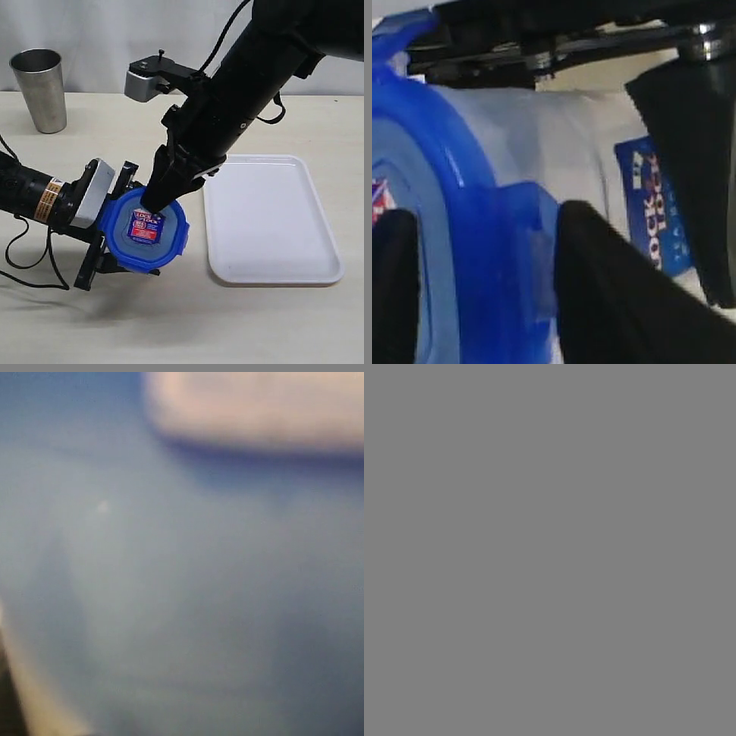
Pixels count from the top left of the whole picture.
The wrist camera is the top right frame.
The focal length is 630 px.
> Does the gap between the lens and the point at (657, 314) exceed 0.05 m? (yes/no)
Yes.
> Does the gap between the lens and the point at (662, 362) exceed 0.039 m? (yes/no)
Yes.
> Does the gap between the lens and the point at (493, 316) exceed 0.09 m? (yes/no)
Yes.
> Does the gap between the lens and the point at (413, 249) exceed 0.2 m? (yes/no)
No.
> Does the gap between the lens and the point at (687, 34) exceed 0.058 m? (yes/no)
Yes.
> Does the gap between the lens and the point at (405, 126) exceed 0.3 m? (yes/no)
No.
